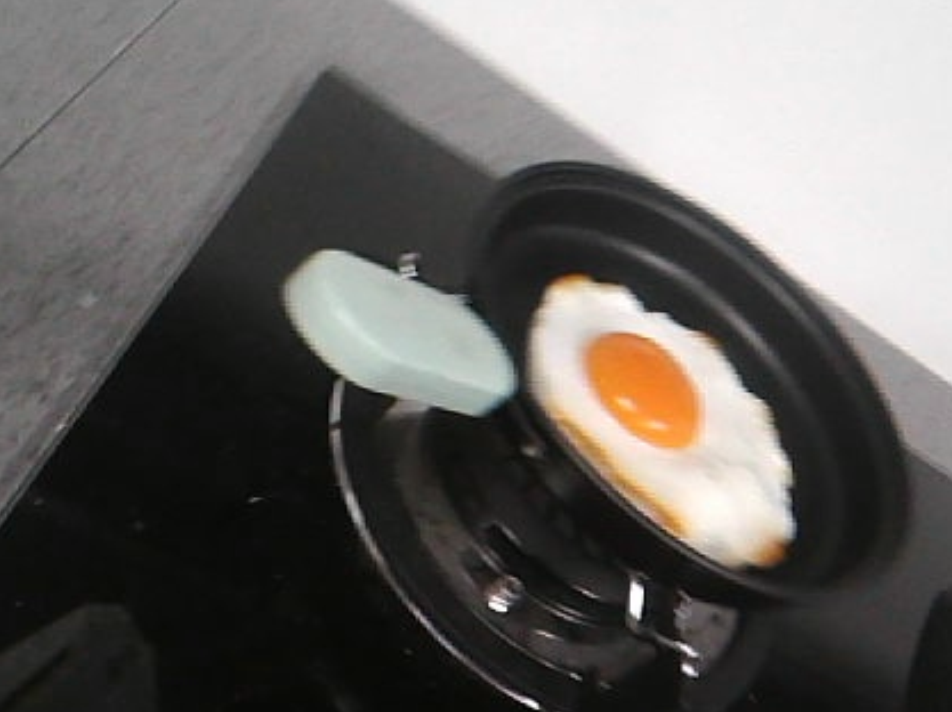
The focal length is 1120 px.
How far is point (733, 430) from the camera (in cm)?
35.4
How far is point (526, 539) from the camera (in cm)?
34.2
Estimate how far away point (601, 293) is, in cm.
36.3
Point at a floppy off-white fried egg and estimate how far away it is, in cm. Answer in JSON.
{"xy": [647, 398], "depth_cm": 33.5}
